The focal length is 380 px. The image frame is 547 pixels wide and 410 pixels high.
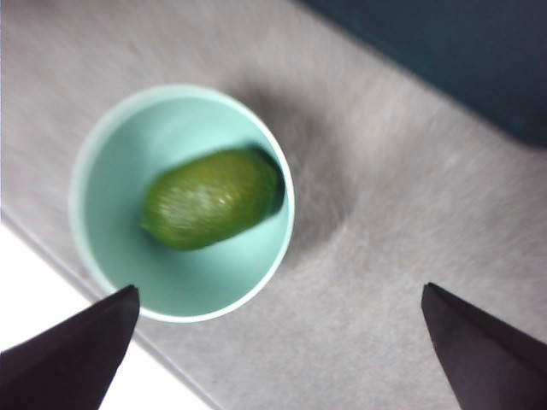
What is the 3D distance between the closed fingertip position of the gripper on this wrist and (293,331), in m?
0.131

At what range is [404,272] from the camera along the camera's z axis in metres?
0.230

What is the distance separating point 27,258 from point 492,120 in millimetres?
320

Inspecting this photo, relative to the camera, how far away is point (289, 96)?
0.242 m

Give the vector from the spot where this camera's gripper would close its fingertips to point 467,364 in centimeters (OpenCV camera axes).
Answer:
(4.6, 1.1, -2.6)

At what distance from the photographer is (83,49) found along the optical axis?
26.7cm

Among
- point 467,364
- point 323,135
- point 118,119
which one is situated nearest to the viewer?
point 467,364

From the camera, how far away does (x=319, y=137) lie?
239 millimetres

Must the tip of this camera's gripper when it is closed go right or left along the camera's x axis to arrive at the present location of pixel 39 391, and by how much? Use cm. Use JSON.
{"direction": "left", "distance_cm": 5.1}

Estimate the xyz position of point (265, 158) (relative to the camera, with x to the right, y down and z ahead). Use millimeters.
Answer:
(-9, -26, 221)

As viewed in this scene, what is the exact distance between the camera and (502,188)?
0.220 meters

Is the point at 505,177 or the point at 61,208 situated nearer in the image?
the point at 505,177

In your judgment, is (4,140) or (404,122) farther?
(4,140)

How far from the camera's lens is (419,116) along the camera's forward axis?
228 millimetres

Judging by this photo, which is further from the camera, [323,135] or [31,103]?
[31,103]

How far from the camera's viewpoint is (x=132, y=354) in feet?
0.872

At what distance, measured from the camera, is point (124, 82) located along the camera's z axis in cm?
26.1

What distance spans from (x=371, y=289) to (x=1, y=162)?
27.4 centimetres

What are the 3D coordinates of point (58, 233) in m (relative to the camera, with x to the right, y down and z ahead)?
(-0.156, 0.021, 0.272)

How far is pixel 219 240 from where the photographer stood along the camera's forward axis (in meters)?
0.219

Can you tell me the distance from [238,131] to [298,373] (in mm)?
155

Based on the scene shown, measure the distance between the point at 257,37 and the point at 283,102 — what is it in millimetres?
45

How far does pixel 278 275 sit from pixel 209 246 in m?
0.049

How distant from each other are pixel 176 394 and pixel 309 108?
208 millimetres

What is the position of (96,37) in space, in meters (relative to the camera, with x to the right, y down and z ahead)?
(-0.126, -0.115, 0.266)

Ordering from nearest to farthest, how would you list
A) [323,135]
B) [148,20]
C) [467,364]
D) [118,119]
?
[467,364] → [118,119] → [323,135] → [148,20]

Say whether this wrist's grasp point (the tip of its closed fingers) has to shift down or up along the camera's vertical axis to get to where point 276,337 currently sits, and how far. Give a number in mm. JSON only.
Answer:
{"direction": "down", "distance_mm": 56}
